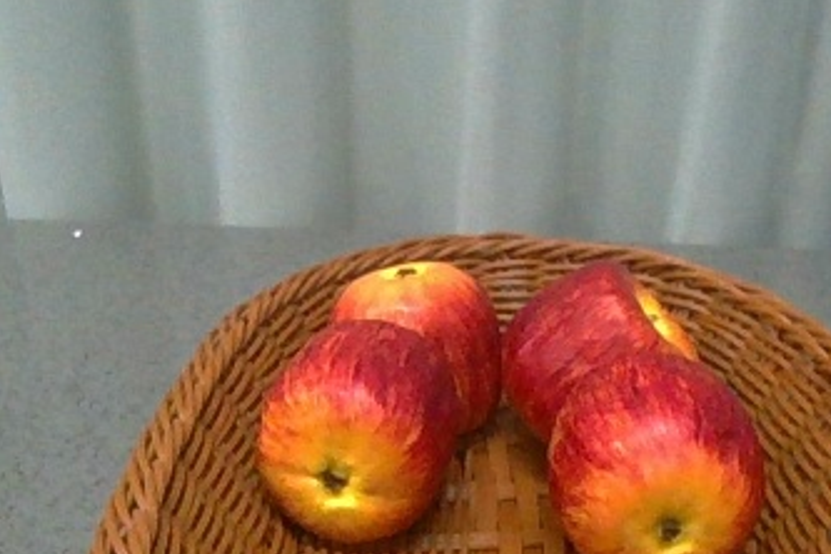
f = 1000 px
the red apple at (360, 410) real width: 6.2 cm
camera range to the red apple at (360, 410): 30.2 cm
